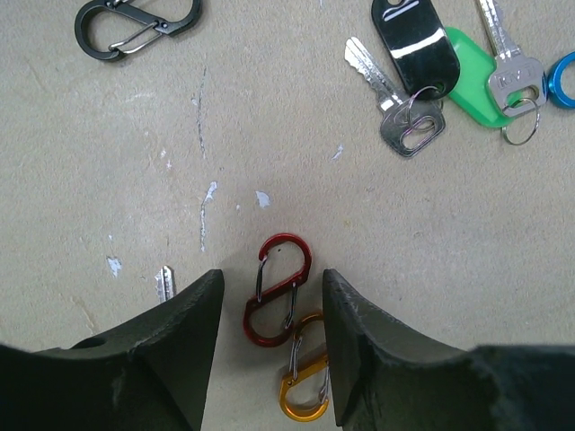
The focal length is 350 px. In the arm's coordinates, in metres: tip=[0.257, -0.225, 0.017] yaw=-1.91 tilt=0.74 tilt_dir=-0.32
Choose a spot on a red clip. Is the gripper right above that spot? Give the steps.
Red clip: pixel (290, 285)
Going straight down, the gripper lands at: (273, 274)
Gap right in the picture ≈ 0.007 m
Gap up in the picture ≈ -0.005 m
Picture right, in the arm's axes = (cos(yaw), sin(yaw)) = (cos(-1.91), sin(-1.91)) = (-0.333, -0.943)
Picture up, in the arm's axes = (-sin(yaw), cos(yaw)) = (0.943, -0.333)
Move = gap right × picture right + gap up × picture up = 0.007 × (-0.333, -0.943) + (-0.005) × (0.943, -0.333) = (-0.007, -0.005) m
New position = tip + move = (0.257, -0.225) + (-0.007, -0.005) = (0.250, -0.230) m
Length of the move = √((-0.007)² + (-0.005)²) = 0.009 m
Lined up (within 0.02 m)? 0.009 < 0.02, so yes
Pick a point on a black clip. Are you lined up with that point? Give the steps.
Black clip: pixel (163, 26)
Going straight down, the gripper lands at: (273, 274)
Gap right in the picture ≈ -0.043 m
Gap up in the picture ≈ 0.100 m
Picture right, in the arm's axes = (cos(yaw), sin(yaw)) = (cos(-1.91), sin(-1.91)) = (-0.333, -0.943)
Picture up, in the arm's axes = (-sin(yaw), cos(yaw)) = (0.943, -0.333)
Move = gap right × picture right + gap up × picture up = -0.043 × (-0.333, -0.943) + 0.100 × (0.943, -0.333) = (0.109, 0.007) m
New position = tip + move = (0.257, -0.225) + (0.109, 0.007) = (0.366, -0.218) m
Length of the move = √(0.109² + 0.007²) = 0.109 m
Lined up (within 0.02 m)? 0.109 ≥ 0.02, so no
